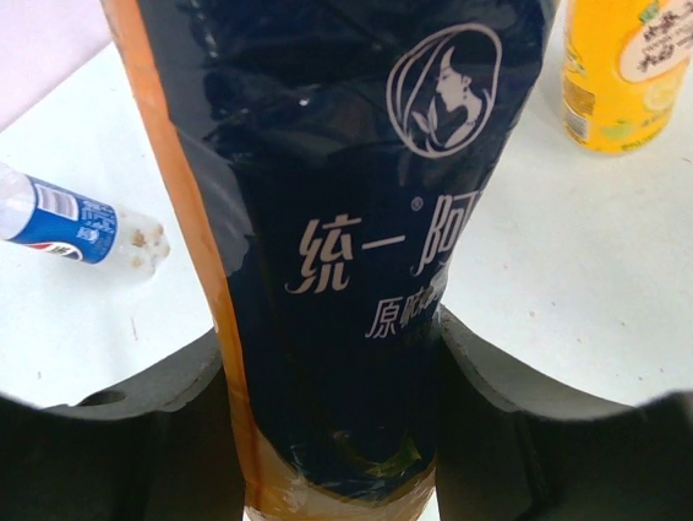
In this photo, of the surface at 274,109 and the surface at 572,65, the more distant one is the surface at 572,65.
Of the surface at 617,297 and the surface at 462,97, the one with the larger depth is the surface at 617,297.
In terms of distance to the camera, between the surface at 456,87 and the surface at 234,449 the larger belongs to the surface at 234,449.
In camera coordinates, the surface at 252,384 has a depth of 9 cm.
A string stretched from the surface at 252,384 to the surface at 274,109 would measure 5 cm.
